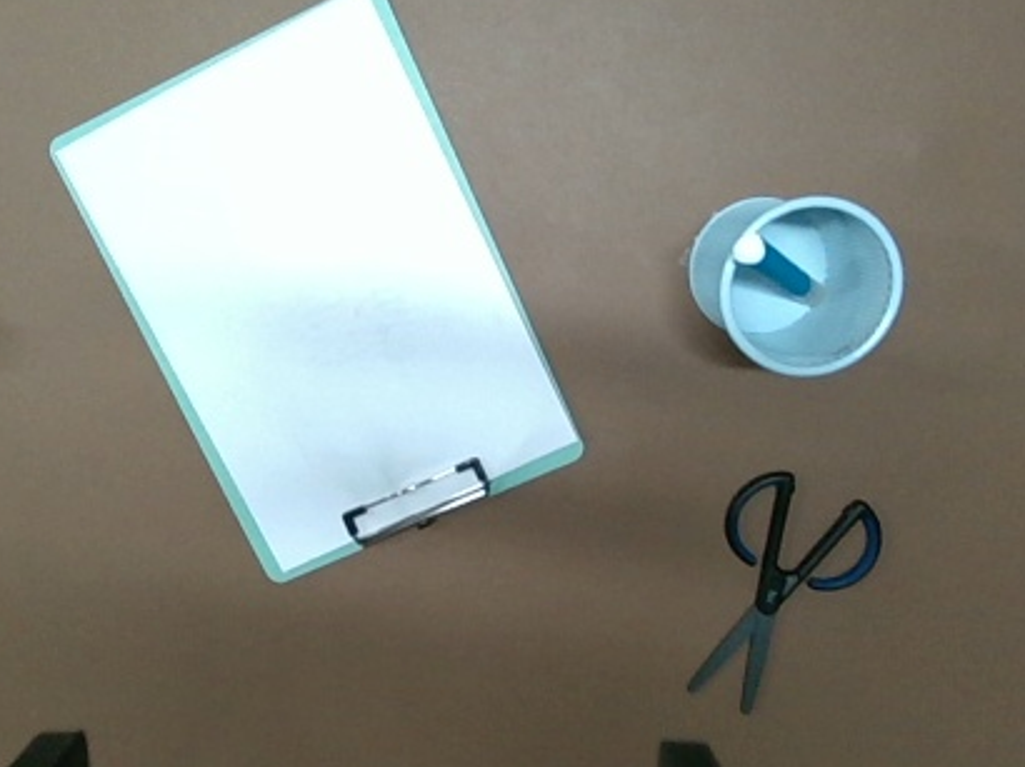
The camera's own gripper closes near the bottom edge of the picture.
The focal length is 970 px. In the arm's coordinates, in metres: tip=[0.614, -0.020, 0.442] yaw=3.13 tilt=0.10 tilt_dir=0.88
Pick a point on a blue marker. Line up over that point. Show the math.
Blue marker: at (781, 261)
Going straight down, the gripper lands at: (465, 372)
Gap right in the image ~ 0.164 m
Gap up in the image ~ 0.070 m
Image right, in the arm's axes = (cos(yaw), sin(yaw)) = (cos(3.13), sin(3.13)) = (-1.000, 0.012)
Image up, in the arm's axes = (-sin(yaw), cos(yaw)) = (-0.012, -1.000)
Move = gap right * image right + gap up * image up = 0.164 * (-1.000, 0.012) + 0.070 * (-0.012, -1.000) = (-0.165, -0.068) m
Target = tip + move = (0.614, -0.020) + (-0.165, -0.068) = (0.449, -0.088) m
Distance to move = sqrt((-0.165)**2 + (-0.068)**2) = 0.178 m
Lined up before the move (within 0.02 m)? 0.178 >= 0.02, so no
